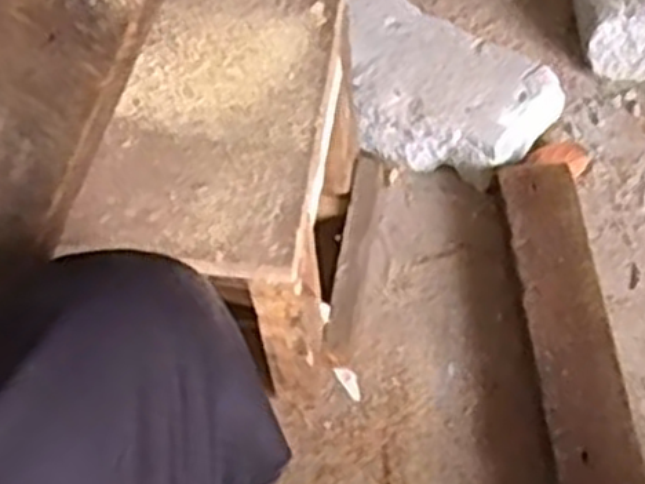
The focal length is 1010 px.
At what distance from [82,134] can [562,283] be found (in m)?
0.38

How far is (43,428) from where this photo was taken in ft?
1.42

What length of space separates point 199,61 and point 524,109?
291mm

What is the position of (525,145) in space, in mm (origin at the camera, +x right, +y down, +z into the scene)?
(170, -81, 838)

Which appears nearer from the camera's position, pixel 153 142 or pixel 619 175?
pixel 153 142

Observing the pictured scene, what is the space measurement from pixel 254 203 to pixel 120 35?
0.423ft

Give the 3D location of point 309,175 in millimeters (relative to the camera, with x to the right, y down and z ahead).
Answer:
(-7, -40, 616)

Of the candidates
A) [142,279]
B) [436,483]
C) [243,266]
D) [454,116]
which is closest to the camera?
[142,279]

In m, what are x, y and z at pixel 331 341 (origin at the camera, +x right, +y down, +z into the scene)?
(0.007, 0.075, 0.763)

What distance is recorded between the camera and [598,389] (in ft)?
2.35

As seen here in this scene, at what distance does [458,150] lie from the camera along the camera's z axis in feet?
2.69

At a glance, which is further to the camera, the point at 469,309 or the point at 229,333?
the point at 469,309

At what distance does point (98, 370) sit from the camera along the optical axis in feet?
1.46

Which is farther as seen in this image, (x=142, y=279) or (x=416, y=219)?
(x=416, y=219)

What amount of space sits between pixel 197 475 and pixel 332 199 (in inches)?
14.85

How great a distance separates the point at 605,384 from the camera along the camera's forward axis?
719 millimetres

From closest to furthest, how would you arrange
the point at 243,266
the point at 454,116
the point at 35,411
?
the point at 35,411 → the point at 243,266 → the point at 454,116

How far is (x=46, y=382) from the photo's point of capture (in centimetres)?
43.5

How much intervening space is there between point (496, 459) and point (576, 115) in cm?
32.5

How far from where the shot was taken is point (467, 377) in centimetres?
77.3

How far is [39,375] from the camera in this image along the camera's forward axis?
43.4 centimetres

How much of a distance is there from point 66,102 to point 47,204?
0.06 metres

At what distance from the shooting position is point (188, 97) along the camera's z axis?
64.9cm
